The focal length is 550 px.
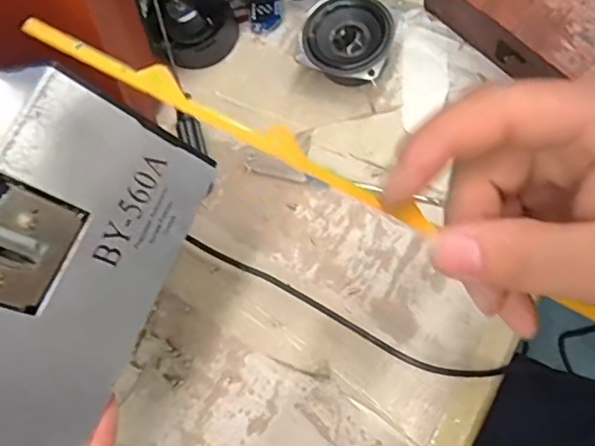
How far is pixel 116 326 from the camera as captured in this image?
22.2cm

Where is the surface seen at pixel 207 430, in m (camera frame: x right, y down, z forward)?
(-0.044, 0.106, 0.304)

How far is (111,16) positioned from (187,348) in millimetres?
178

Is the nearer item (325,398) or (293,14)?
(325,398)

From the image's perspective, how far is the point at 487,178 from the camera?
0.155 meters

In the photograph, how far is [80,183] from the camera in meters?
0.205

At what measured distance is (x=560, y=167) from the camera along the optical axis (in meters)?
0.145

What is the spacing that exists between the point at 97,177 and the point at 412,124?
188mm

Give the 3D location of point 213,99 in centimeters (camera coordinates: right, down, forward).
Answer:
(-5.3, -8.0, 36.2)

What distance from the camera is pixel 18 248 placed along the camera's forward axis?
0.195 meters

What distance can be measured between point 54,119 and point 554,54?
0.788ft

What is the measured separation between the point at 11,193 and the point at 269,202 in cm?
16.0

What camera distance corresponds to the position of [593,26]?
10.83 inches

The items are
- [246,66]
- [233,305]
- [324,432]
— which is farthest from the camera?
[246,66]

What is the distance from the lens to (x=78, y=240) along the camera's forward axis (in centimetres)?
20.7

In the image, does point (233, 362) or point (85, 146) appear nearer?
point (85, 146)

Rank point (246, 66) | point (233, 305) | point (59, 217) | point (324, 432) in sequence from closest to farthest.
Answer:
point (59, 217), point (324, 432), point (233, 305), point (246, 66)

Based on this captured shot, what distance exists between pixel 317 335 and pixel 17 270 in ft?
0.510

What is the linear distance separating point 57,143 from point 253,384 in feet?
0.542

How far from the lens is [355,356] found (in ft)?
0.974

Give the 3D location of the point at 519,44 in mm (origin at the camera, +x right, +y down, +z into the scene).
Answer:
(125, -101, 290)

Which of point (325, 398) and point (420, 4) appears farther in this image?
point (420, 4)

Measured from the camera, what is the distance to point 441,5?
328 millimetres
